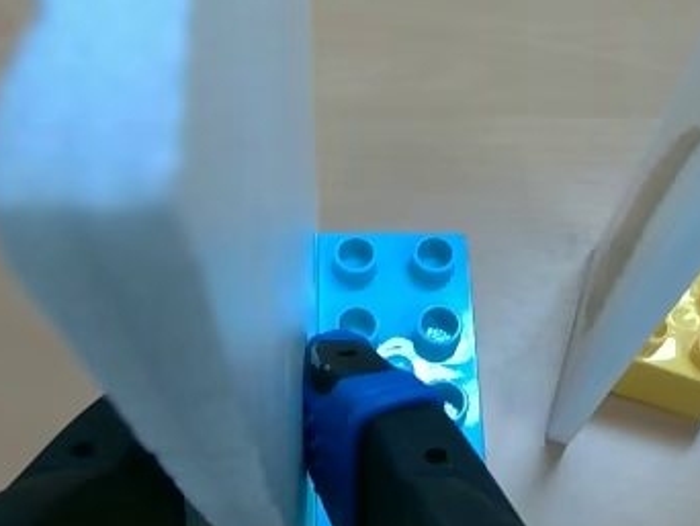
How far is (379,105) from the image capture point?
272mm

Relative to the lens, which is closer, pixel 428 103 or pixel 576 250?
pixel 576 250

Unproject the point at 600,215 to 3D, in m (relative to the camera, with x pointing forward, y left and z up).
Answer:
(0.250, -0.078, 0.014)

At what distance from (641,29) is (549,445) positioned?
0.164m

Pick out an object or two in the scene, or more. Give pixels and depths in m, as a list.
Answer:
- yellow brick [684,342]: 0.197 m
- blue brick [396,314]: 0.163 m

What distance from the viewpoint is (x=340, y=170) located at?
25.7cm

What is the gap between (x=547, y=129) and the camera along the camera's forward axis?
26.7 centimetres

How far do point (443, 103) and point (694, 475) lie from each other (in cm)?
14.2

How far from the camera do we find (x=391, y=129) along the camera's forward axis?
26.6cm

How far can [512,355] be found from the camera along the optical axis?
8.79 inches

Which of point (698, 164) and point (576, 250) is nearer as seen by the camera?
point (698, 164)

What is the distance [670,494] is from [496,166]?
11.3 centimetres

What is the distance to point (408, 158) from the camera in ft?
0.853

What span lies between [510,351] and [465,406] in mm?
76

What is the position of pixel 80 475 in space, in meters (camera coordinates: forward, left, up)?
(0.086, 0.030, -0.023)

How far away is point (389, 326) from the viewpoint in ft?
0.530

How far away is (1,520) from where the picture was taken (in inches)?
2.95
